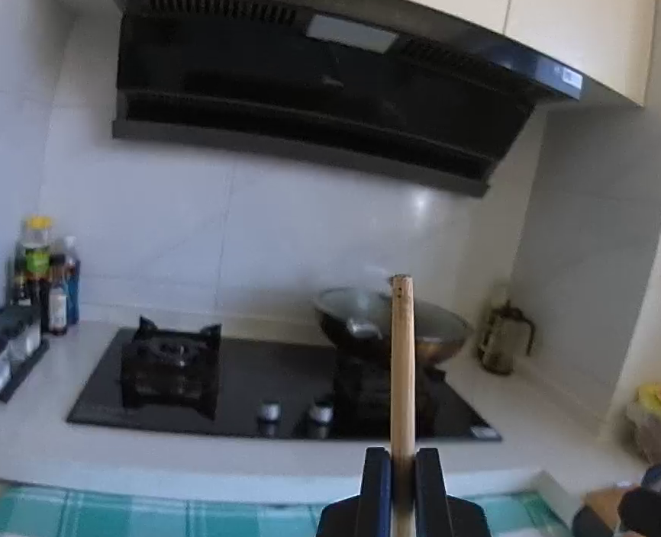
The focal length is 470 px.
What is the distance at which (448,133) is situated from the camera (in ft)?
3.249

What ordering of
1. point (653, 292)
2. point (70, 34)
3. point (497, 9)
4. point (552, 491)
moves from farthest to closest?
point (70, 34), point (653, 292), point (497, 9), point (552, 491)

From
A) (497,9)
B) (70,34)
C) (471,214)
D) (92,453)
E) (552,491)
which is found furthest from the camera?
(471,214)

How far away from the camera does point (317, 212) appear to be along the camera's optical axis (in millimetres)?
1124

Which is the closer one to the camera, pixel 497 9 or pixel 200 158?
pixel 497 9

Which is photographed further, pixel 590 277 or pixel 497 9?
pixel 590 277

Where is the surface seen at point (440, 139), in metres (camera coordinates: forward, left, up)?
(1.000, -0.233, 0.291)

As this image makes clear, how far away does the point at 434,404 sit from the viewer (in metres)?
0.876

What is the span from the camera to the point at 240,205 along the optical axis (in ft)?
3.557

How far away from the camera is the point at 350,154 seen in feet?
3.322

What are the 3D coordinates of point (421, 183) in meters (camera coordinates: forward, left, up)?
(1.073, -0.206, 0.201)

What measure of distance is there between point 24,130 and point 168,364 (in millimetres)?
592

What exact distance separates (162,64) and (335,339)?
25.16 inches

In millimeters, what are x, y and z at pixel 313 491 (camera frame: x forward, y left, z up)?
(602, 30, -306)

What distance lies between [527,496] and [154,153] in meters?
1.041

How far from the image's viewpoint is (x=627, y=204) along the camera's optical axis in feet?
2.808

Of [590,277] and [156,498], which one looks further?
[590,277]

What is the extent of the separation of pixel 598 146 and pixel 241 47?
0.815 metres

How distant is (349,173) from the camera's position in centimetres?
112.1

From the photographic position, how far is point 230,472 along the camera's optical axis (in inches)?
22.81

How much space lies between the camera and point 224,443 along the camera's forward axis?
64.6 centimetres

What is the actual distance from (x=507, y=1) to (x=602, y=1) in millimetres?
250

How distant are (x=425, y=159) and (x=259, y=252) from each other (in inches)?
17.38
